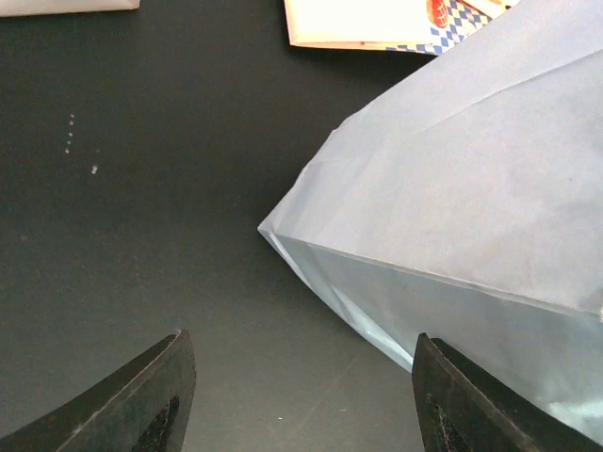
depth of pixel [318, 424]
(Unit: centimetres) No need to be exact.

29 cm

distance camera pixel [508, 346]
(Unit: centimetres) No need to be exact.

8 cm

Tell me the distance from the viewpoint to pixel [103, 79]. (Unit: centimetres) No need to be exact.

27 cm

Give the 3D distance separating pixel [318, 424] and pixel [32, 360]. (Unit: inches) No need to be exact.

8 in

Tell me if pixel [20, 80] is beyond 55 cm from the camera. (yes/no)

no

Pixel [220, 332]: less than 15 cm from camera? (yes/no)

no

